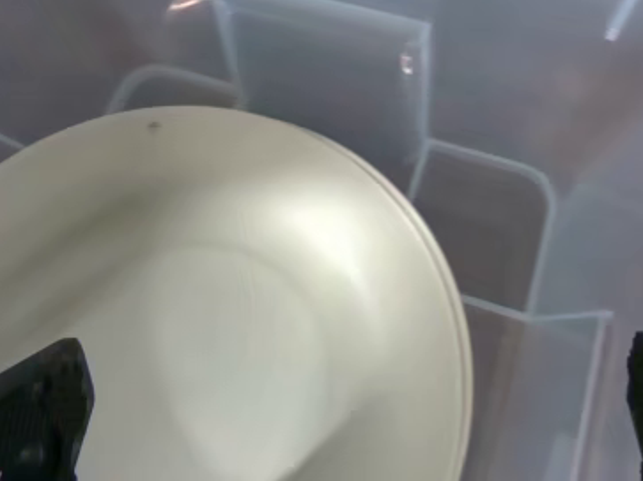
<question>Where's the container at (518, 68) relative to the claw, left or right?</question>
<answer>Right for the container.</answer>
<question>How far past the fingertips, in the pointing direction, is the container?</question>
<answer>Close to 15.2 cm.</answer>
